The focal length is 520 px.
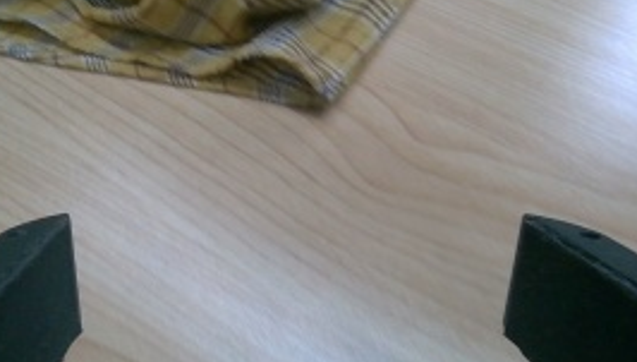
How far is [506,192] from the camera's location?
0.166 m

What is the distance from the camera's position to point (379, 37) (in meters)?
0.201

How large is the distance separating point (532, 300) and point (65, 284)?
3.20 inches

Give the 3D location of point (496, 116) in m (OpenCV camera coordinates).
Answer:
(0.059, -0.021, 0.185)

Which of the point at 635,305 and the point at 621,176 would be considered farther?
the point at 621,176

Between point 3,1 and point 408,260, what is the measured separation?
0.191m

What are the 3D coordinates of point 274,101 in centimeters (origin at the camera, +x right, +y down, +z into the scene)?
(-1.6, -2.7, 18.1)

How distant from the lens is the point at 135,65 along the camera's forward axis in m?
0.185

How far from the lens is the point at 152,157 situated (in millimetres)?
162

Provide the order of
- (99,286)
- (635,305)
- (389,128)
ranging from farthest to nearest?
1. (389,128)
2. (99,286)
3. (635,305)

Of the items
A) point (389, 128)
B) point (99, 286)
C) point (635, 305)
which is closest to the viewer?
point (635, 305)

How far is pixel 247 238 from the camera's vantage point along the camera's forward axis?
0.480 feet

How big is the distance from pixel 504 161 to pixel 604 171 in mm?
31

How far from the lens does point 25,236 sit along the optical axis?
80mm

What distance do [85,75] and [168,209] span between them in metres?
0.071

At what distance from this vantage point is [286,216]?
0.502 ft

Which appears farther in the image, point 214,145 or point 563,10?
point 563,10

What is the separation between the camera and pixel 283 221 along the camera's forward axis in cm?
15.1

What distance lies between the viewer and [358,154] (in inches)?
6.61

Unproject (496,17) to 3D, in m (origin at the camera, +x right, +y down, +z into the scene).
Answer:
(0.069, -0.063, 0.219)

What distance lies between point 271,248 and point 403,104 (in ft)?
0.237

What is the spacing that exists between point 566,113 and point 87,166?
16.0cm

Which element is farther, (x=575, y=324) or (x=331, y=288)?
(x=331, y=288)
